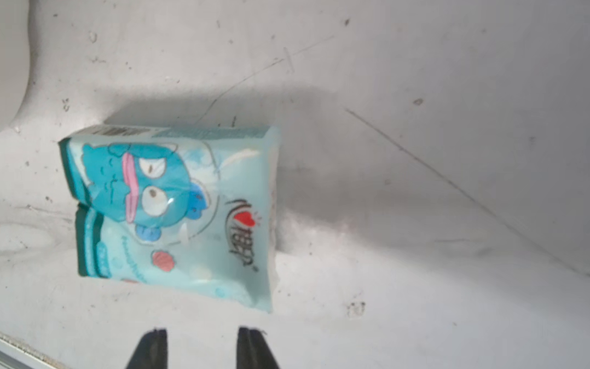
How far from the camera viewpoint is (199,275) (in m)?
0.115

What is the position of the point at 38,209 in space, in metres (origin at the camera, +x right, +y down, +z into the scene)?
(-0.117, 0.012, 0.149)

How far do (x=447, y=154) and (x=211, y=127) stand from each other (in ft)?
0.252

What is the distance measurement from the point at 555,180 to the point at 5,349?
257 mm

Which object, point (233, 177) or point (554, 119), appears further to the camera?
point (554, 119)

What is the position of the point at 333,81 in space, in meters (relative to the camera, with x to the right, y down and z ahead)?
(0.011, -0.031, 0.123)

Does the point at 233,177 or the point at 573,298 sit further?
the point at 573,298

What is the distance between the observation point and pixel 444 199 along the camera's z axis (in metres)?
0.136

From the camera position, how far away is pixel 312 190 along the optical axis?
0.451 feet

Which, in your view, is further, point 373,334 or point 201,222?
point 373,334

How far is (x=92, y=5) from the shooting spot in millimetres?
116

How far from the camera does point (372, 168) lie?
13.4 centimetres

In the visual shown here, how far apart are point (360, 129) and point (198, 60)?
0.059 metres

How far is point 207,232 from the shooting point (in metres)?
0.110

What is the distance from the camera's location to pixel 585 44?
0.117 m

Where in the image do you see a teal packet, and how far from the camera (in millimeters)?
(173, 211), 108 millimeters

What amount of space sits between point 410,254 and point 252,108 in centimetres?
7.2

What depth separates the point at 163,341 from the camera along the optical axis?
88 millimetres
